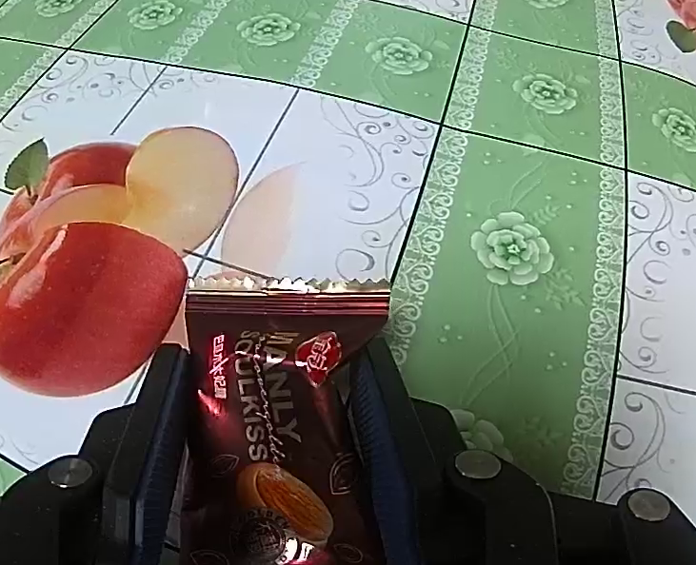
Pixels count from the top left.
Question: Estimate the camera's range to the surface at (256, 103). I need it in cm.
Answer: 17.7 centimetres

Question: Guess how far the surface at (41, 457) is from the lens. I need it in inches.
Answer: 4.6 inches

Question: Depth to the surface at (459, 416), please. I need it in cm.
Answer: 12.9 centimetres

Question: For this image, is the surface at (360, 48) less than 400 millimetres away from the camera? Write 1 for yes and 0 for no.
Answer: 1

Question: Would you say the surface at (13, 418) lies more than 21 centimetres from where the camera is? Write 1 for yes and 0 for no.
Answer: 0

